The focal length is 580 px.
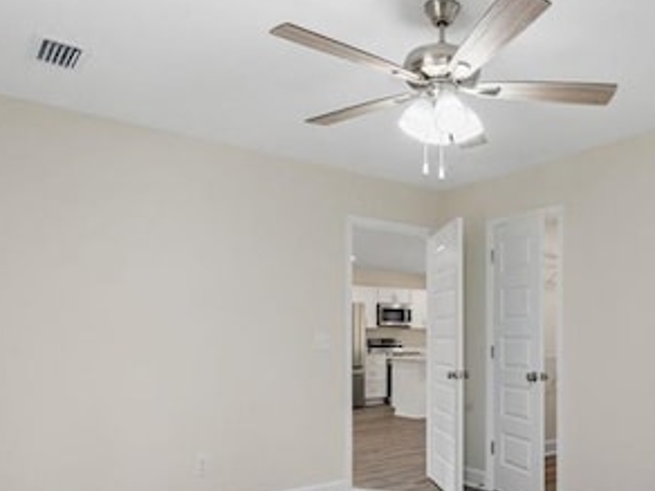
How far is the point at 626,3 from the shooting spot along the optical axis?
221cm

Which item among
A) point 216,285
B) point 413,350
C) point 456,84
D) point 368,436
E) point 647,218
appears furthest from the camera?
point 413,350

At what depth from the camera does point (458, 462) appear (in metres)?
4.10

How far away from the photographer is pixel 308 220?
181 inches

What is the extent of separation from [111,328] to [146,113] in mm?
1304

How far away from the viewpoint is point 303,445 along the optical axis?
434 centimetres

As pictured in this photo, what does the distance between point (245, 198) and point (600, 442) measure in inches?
118

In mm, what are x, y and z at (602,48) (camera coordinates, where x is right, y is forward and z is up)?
(1240, 2554, 878)

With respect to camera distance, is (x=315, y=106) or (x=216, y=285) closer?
(x=315, y=106)

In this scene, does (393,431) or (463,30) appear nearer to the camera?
(463,30)

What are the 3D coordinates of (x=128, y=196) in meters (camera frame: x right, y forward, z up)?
(-1.17, 3.98, 0.27)

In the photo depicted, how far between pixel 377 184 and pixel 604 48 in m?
2.56

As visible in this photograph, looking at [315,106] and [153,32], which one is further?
[315,106]

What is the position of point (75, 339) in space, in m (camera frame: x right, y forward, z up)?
(-1.42, 3.71, -0.58)

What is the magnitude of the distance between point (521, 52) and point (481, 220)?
2.32m

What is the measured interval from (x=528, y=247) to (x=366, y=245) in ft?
12.3

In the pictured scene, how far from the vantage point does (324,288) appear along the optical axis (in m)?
4.60

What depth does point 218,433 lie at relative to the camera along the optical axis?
13.3 ft

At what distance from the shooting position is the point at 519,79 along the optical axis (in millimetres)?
2957

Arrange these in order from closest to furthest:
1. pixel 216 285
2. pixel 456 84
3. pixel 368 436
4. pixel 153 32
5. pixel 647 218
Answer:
pixel 456 84
pixel 153 32
pixel 647 218
pixel 216 285
pixel 368 436

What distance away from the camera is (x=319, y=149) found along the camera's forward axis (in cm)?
431

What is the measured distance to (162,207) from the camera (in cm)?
407

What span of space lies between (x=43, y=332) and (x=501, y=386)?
122 inches
